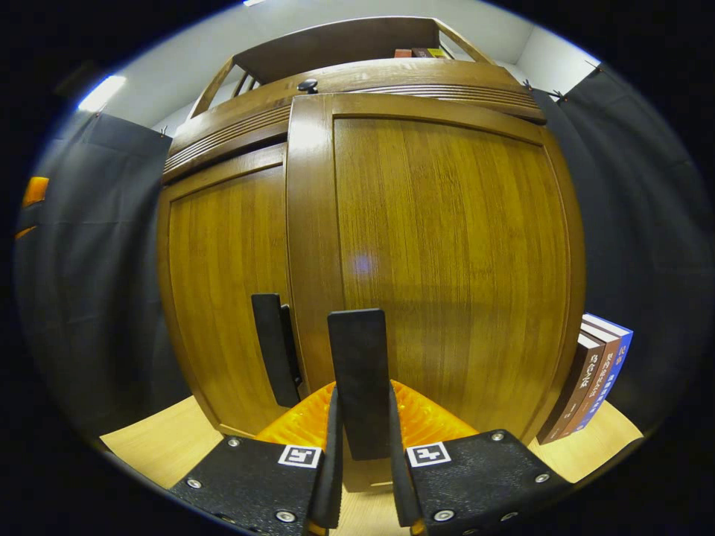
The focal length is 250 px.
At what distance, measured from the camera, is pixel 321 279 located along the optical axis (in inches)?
6.12

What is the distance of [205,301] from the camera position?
271 millimetres

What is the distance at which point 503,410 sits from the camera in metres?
0.175

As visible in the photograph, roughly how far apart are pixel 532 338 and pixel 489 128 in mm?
218

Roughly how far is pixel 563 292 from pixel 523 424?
201 millimetres

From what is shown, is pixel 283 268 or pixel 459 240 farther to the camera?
pixel 283 268

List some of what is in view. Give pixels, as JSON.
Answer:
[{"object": "light wooden floor", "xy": [161, 438]}]

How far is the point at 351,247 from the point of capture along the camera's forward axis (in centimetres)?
15.9

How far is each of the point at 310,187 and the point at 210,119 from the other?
0.322 m

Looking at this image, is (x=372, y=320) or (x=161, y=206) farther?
(x=161, y=206)

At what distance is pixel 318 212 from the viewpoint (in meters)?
0.153

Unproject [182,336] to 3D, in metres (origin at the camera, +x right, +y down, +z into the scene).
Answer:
(-0.278, 0.120, 0.288)

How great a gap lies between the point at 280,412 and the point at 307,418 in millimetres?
244

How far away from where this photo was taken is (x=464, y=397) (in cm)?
16.7

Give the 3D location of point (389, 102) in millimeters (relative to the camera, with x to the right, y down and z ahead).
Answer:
(25, -152, 148)

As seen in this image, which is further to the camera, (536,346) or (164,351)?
(164,351)

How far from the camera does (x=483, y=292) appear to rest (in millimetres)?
163

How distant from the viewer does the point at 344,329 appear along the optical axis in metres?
0.118
